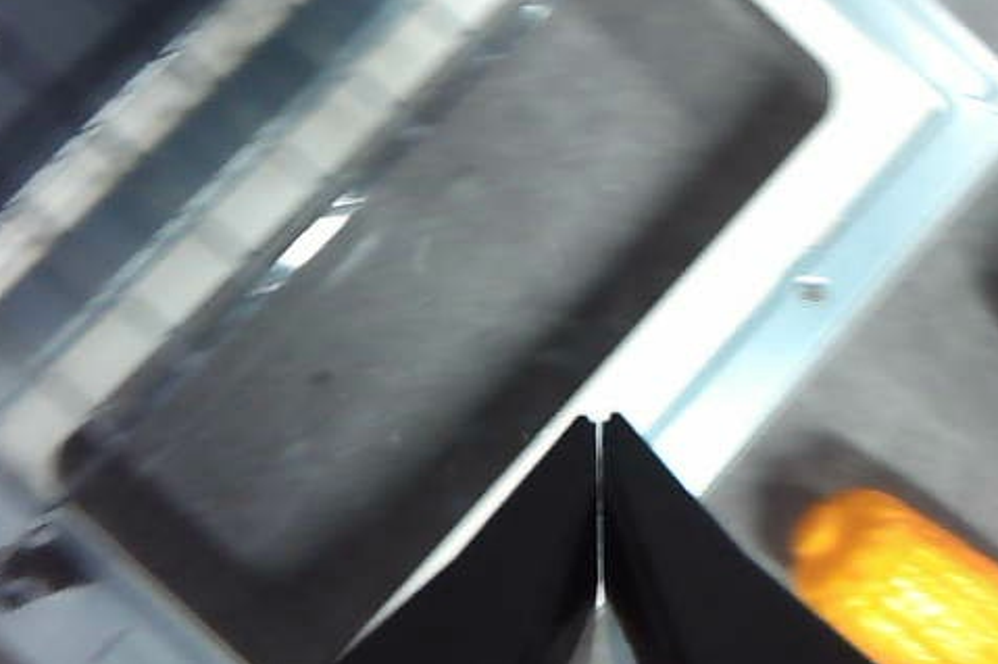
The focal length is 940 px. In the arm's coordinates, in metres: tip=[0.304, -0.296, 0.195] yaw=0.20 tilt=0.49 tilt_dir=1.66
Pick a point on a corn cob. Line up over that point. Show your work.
Corn cob: at (953, 608)
Spot straight below the gripper: (572, 378)
Gap right in the picture ≈ 0.105 m
Gap up in the picture ≈ -0.063 m
Picture right, in the arm's axes = (cos(yaw), sin(yaw)) = (cos(0.20), sin(0.20)) = (0.980, 0.199)
Picture up, in the arm's axes = (-sin(yaw), cos(yaw)) = (-0.199, 0.980)
Move = gap right × picture right + gap up × picture up = 0.105 × (0.980, 0.199) + (-0.063) × (-0.199, 0.980) = (0.115, -0.041) m
Target = tip + move = (0.304, -0.296) + (0.115, -0.041) = (0.419, -0.337) m
Length of the move = √(0.115² + (-0.041)²) = 0.122 m
Lined up before the move (within 0.02 m)? 0.122 ≥ 0.02, so no
